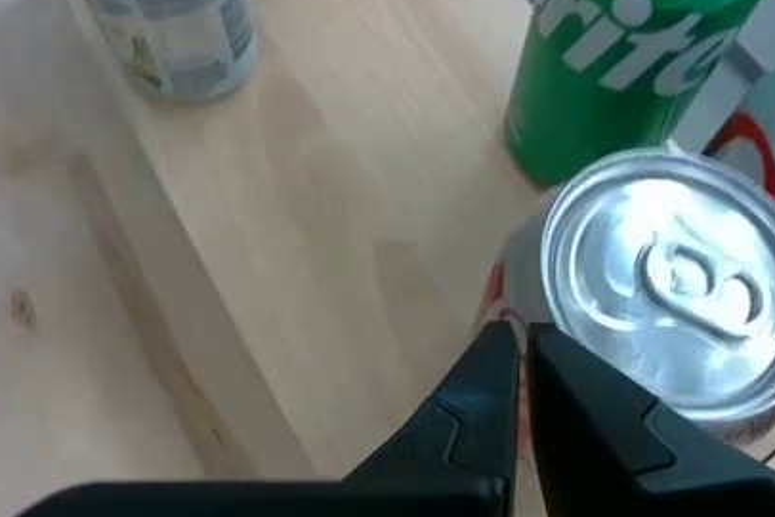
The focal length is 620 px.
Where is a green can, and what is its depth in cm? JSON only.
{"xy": [642, 29], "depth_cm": 17.5}
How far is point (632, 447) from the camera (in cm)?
6.4
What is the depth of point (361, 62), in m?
0.285
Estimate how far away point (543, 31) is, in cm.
20.3
